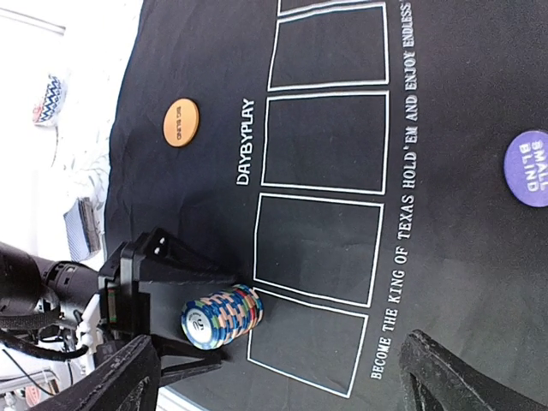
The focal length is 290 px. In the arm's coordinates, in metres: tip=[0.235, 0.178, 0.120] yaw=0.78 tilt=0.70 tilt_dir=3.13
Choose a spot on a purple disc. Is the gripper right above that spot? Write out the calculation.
Purple disc: pixel (526, 162)
Spot straight below the gripper: (361, 284)
Offset right in the picture ≈ 0.113 m
Offset up in the picture ≈ 0.076 m
Picture right, in the arm's axes = (cos(yaw), sin(yaw)) = (cos(0.78), sin(0.78)) = (0.711, 0.703)
Picture up, in the arm's axes = (-sin(yaw), cos(yaw)) = (-0.703, 0.711)
Move = offset right * picture right + offset up * picture up = 0.113 * (0.711, 0.703) + 0.076 * (-0.703, 0.711) = (0.027, 0.133) m
New position = tip + move = (0.235, 0.178) + (0.027, 0.133) = (0.262, 0.311) m
Length of the move = sqrt(0.027^2 + 0.133^2) = 0.136 m
Lined up (within 0.02 m)? 0.136 >= 0.02, so no
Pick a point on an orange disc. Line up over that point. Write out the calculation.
Orange disc: pixel (181, 120)
Spot straight below the gripper: (361, 284)
Offset right in the picture ≈ -0.168 m
Offset up in the picture ≈ 0.144 m
Picture right, in the arm's axes = (cos(yaw), sin(yaw)) = (cos(0.78), sin(0.78)) = (0.711, 0.703)
Picture up, in the arm's axes = (-sin(yaw), cos(yaw)) = (-0.703, 0.711)
Move = offset right * picture right + offset up * picture up = -0.168 * (0.711, 0.703) + 0.144 * (-0.703, 0.711) = (-0.221, -0.016) m
New position = tip + move = (0.235, 0.178) + (-0.221, -0.016) = (0.014, 0.162) m
Length of the move = sqrt((-0.221)^2 + (-0.016)^2) = 0.222 m
Lined up before the move (within 0.02 m)? 0.222 >= 0.02, so no
